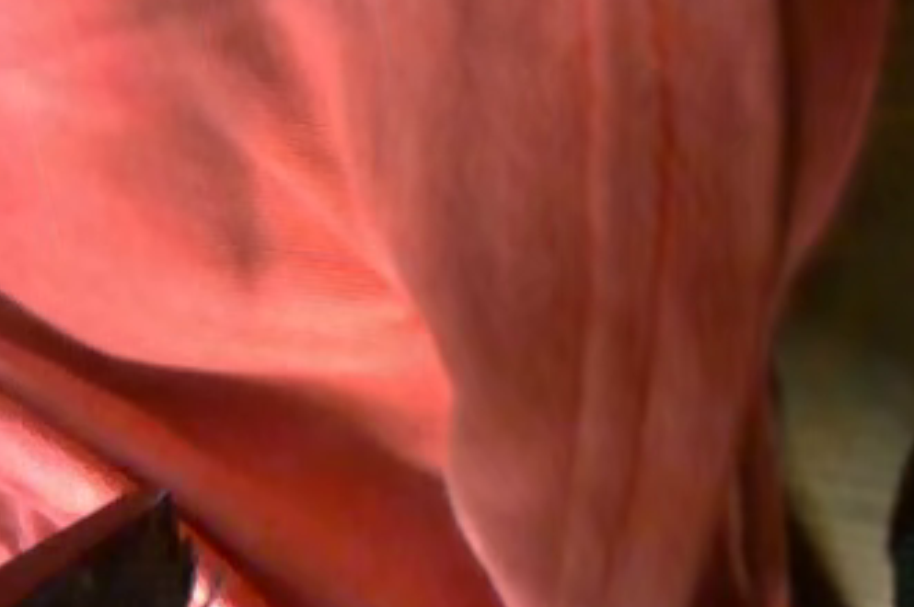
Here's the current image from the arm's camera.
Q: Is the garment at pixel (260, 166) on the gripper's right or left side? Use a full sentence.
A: Horizontally, the garment is offset from the gripper to the left.
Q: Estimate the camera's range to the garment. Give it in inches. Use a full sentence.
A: The garment sits 4.7 inches from the camera.
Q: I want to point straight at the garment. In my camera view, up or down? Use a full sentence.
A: To be aimed dead at the garment, I should move in my camera view up.
